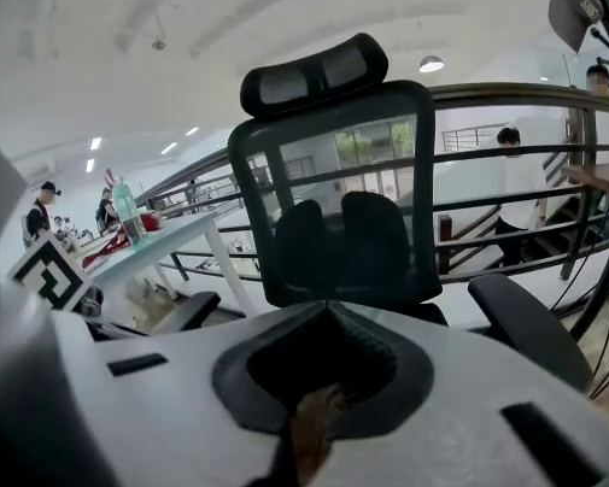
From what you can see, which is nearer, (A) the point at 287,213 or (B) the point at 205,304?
(B) the point at 205,304

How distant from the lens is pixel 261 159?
42.2 centimetres

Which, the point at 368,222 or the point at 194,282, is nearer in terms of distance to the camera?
the point at 368,222

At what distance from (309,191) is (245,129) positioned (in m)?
0.243

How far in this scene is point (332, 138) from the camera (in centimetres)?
35.6

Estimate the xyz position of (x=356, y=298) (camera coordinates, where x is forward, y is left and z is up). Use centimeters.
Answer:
(44.5, -12.8, -14.1)

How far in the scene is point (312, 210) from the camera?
1.353ft

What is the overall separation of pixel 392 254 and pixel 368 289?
108 millimetres

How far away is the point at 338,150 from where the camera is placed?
1.179 ft

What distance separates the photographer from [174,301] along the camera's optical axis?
5.141ft

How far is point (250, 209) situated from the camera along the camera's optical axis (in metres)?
0.462

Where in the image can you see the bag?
(311, 363)

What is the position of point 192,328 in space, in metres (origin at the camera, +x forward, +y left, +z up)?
(0.304, 0.205, -0.159)

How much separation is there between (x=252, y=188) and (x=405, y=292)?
1.515ft

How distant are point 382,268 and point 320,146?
0.316 metres

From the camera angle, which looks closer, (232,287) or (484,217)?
(232,287)

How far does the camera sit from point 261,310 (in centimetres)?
105.6

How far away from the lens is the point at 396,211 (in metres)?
0.349
